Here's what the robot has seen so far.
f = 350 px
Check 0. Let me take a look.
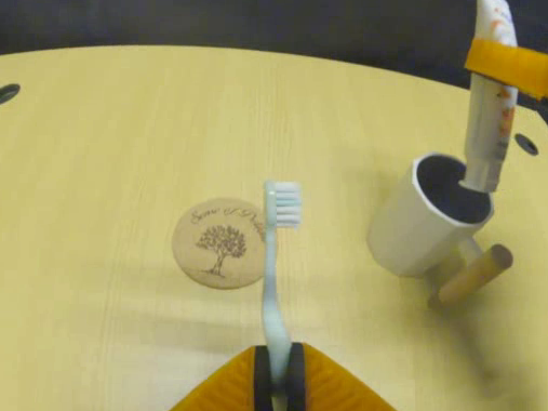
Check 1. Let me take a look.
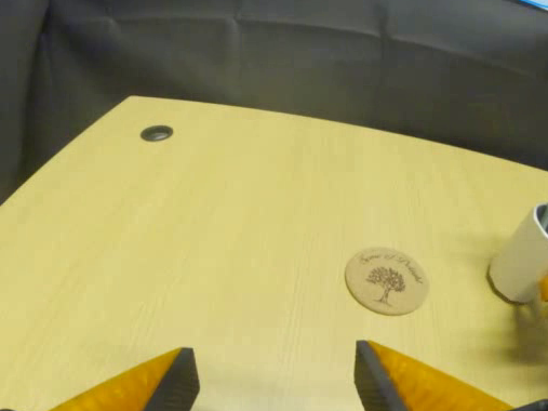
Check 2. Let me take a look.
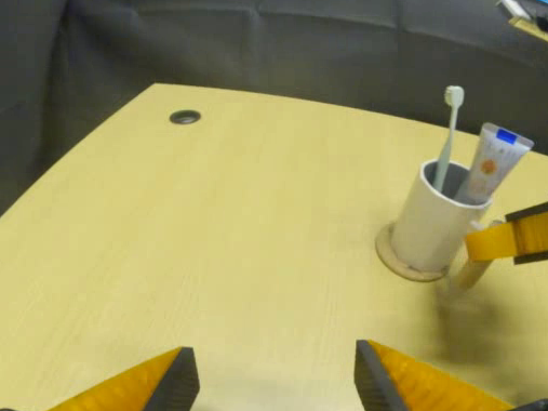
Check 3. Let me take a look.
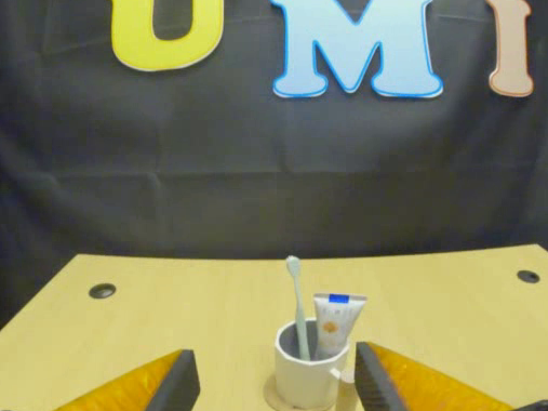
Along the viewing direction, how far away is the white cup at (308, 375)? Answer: 34.0 centimeters
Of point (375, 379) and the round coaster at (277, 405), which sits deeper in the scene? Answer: the round coaster at (277, 405)
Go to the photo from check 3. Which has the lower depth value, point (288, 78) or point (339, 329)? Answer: point (339, 329)
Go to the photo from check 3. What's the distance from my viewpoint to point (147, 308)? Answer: 58.1 centimeters
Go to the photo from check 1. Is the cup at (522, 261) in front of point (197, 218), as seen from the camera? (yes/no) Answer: yes
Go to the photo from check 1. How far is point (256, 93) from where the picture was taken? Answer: 78.0 centimeters
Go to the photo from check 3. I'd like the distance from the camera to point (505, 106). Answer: 68.4 centimeters
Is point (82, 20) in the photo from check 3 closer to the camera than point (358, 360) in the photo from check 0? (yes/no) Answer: no
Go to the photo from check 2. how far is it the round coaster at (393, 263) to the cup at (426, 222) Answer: 7.3 centimeters
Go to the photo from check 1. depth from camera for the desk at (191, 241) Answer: 39.5 centimeters
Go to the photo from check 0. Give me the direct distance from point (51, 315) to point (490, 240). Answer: 46.3 centimeters
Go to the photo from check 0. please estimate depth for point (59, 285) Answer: 25.2 centimeters
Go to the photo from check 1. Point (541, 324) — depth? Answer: 31.5 centimeters
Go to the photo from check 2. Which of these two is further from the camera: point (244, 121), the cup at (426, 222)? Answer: point (244, 121)
